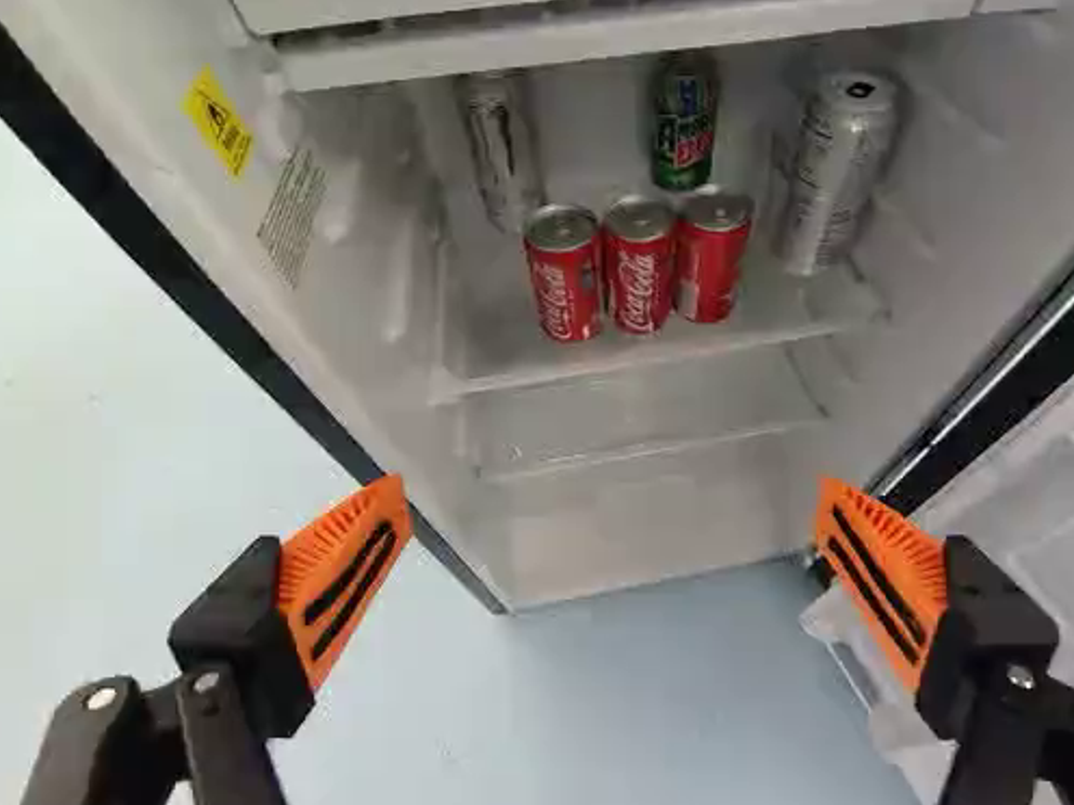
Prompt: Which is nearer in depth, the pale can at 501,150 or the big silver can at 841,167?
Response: the big silver can

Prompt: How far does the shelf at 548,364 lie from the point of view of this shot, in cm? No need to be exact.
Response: 43 centimeters

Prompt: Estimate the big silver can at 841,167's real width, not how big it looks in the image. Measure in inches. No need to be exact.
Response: 3 inches

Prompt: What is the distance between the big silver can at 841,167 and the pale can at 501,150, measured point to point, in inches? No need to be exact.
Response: 11 inches

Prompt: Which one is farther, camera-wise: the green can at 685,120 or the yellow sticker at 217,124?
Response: the green can

